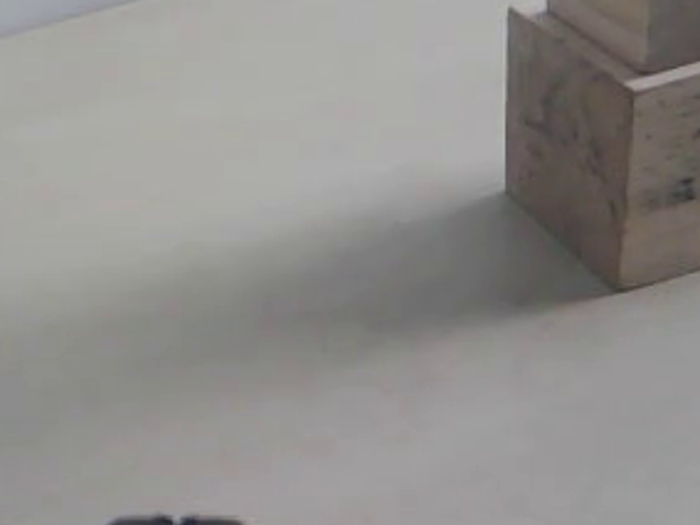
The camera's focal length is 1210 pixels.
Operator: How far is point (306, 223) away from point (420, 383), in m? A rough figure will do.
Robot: Looks like 0.11 meters.
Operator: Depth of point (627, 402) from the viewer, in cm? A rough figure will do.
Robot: Maybe 39 centimeters.
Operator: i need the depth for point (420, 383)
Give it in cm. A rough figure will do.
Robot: Maybe 40 centimeters.
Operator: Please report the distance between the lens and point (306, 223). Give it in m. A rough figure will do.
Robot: Maybe 0.49 meters.
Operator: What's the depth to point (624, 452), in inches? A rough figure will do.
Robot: Roughly 15 inches from the viewpoint.
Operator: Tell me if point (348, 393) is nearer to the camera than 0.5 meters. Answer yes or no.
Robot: Yes
